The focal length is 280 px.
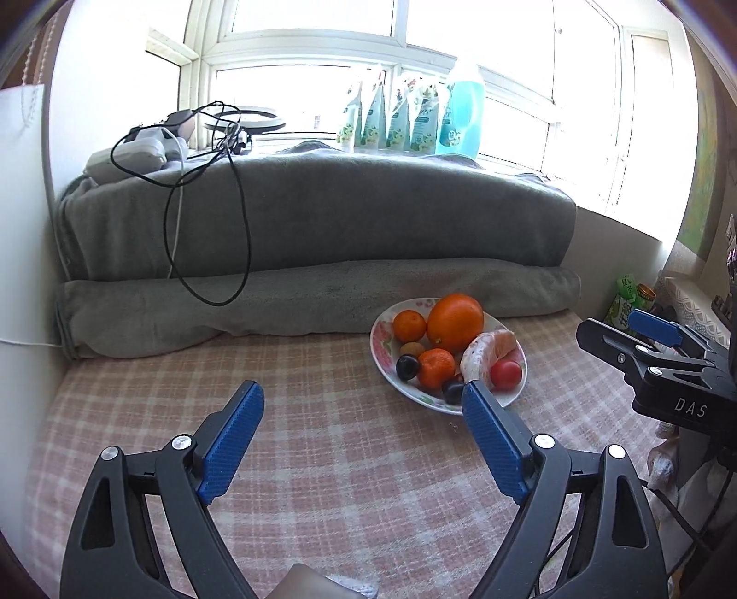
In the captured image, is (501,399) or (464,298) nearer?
(501,399)

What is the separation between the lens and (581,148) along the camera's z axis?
3.455ft

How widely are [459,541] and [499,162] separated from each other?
1355 millimetres

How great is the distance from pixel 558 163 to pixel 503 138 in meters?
0.398

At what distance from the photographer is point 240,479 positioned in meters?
0.184

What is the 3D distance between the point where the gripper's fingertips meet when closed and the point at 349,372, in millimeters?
170

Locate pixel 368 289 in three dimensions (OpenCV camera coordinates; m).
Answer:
(0.006, -0.019, 0.329)

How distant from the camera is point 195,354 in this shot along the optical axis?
0.947ft

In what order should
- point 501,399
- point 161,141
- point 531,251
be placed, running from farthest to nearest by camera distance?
point 531,251 → point 161,141 → point 501,399

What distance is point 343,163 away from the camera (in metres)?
0.282

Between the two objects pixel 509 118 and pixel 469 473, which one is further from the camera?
pixel 509 118

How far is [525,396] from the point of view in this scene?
0.277m

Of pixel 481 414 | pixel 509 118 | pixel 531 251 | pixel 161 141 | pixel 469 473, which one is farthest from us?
pixel 509 118

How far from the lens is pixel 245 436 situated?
88mm

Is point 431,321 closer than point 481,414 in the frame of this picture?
No

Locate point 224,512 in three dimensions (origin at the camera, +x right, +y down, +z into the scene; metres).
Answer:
(-0.107, 0.159, 0.157)

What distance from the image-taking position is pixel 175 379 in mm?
253

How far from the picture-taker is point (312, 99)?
82.0 centimetres

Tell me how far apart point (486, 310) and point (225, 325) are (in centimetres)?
34.6

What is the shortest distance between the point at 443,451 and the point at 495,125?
1325mm

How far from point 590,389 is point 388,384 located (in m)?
0.283

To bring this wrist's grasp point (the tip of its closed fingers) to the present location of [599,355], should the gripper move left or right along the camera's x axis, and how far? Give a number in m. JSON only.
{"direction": "right", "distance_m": 0.134}

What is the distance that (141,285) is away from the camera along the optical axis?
0.893 ft

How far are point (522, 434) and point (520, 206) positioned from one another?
1.244 feet

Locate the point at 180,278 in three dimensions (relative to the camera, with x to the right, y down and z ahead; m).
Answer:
(-0.199, -0.031, 0.262)

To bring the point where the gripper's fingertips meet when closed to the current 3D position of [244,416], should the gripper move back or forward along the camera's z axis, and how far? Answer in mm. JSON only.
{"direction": "back", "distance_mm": 40}

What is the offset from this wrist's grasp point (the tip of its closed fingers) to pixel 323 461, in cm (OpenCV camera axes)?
(-3.3, 9.5, 7.9)
